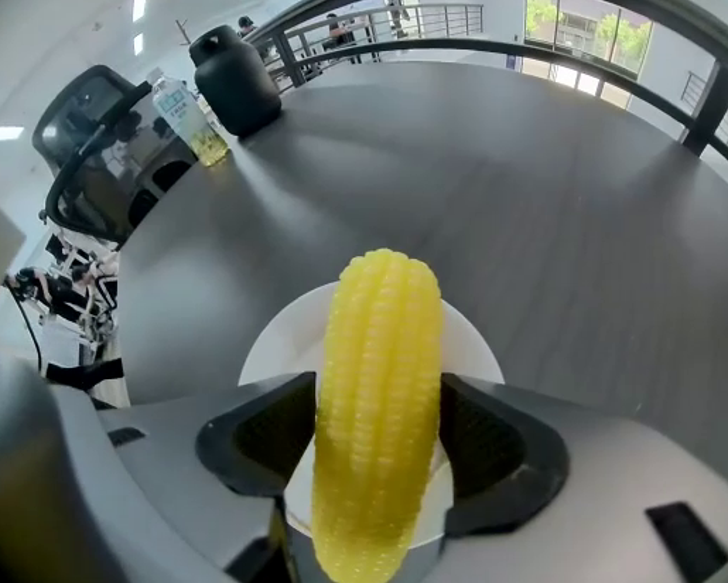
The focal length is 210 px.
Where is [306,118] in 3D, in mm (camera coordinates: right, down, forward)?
(-103, -290, 292)

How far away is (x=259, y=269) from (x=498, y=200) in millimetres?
215

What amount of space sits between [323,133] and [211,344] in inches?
11.36

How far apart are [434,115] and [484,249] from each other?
209 millimetres

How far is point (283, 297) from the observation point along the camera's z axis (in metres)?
0.166

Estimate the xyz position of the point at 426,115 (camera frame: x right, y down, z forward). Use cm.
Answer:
(7.7, -22.5, 21.5)

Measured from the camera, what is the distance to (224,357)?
16.2cm

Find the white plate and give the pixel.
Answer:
[478, 341]

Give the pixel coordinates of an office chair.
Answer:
(92, 130)

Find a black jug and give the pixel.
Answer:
(236, 77)

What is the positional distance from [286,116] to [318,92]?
0.342ft

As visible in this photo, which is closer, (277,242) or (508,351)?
(508,351)

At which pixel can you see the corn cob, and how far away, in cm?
(379, 330), 7.9 cm

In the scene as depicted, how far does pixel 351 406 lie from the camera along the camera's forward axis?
0.075 metres

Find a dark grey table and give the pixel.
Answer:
(574, 187)

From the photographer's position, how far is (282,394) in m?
0.067

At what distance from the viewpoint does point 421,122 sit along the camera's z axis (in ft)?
0.690

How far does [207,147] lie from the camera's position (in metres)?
0.291

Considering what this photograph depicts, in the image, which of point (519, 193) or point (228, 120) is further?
point (228, 120)

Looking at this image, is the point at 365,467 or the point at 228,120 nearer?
the point at 365,467

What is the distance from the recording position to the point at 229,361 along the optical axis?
0.521ft

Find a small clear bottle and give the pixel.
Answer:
(188, 115)

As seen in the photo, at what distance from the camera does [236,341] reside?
0.164 m
